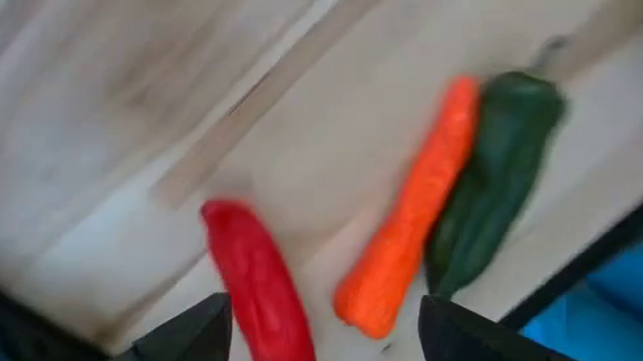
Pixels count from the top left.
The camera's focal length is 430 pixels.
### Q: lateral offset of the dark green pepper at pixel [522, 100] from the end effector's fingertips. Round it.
Right by 0.10 meters.

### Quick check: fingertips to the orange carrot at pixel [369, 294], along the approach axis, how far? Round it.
0.11 meters.

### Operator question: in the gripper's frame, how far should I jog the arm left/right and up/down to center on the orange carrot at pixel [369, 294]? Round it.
Right by 0.03 meters, down by 0.05 meters.

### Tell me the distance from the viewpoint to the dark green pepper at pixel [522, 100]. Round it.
0.20 meters.

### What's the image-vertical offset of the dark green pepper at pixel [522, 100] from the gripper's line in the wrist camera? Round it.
Up by 0.05 meters.

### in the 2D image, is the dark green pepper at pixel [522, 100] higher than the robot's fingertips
Yes.

